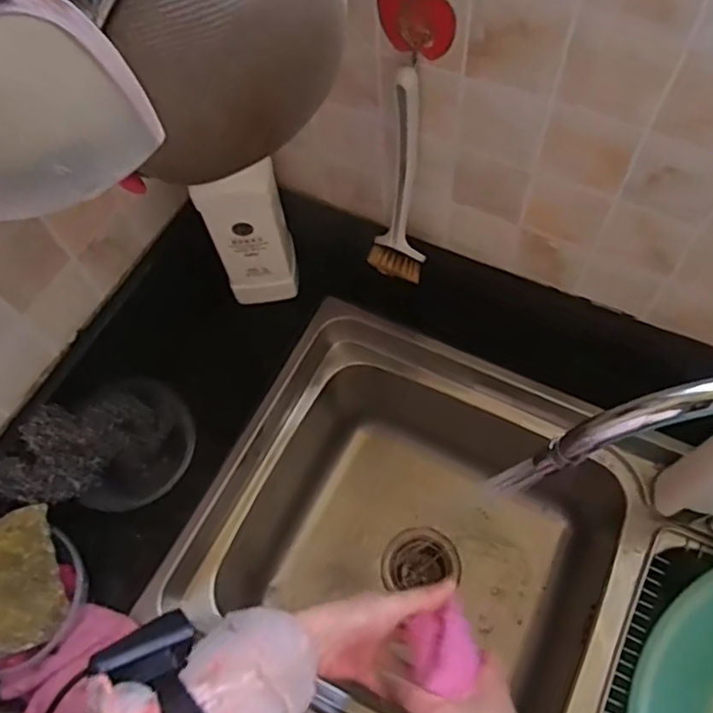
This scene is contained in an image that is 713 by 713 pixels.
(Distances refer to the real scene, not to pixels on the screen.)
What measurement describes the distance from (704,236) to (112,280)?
579 millimetres

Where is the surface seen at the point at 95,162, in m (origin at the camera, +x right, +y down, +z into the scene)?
(-0.132, -0.099, 0.332)

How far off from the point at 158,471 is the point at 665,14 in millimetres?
634

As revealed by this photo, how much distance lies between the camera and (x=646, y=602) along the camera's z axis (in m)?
0.663

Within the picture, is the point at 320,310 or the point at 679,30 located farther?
the point at 320,310

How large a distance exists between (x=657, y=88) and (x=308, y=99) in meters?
0.240

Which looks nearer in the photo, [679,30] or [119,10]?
[119,10]

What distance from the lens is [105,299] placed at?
0.693 metres

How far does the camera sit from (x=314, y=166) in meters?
0.672

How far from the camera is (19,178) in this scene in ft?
1.026

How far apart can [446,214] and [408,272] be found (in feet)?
0.235

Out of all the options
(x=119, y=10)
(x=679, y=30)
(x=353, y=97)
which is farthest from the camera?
(x=353, y=97)

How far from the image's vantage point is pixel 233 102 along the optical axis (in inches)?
15.09

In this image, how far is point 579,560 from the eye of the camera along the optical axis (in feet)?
2.782

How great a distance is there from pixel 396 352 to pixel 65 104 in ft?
1.853

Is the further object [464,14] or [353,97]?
[353,97]

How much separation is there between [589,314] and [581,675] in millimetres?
432

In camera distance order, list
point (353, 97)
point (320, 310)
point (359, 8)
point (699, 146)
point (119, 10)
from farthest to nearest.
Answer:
point (320, 310), point (353, 97), point (359, 8), point (699, 146), point (119, 10)

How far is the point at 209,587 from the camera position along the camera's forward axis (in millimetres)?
696

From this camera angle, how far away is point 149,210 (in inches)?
27.46

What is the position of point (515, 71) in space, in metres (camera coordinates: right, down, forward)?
(0.121, -0.215, 0.473)

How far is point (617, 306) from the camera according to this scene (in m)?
0.637

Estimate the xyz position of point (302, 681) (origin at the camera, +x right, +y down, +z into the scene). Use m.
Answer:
(-0.040, 0.242, 0.471)
